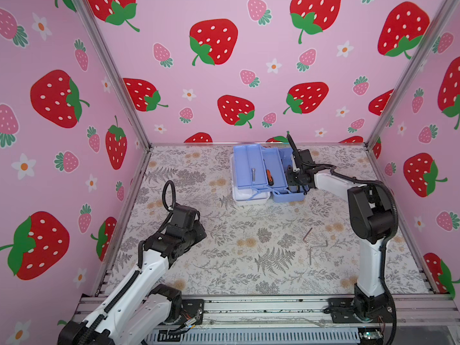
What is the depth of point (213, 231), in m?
0.937
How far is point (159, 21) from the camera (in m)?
0.829
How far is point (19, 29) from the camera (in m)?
0.573
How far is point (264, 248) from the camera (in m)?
0.892
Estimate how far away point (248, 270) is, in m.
0.848
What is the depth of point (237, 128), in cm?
119.1
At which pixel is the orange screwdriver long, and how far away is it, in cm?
(269, 176), 100.0 cm
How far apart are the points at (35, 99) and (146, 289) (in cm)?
56.8
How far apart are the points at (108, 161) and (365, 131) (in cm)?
121.4
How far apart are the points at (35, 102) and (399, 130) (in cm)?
130.4
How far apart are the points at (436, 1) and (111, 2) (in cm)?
108.9
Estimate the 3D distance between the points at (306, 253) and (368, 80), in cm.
76.7
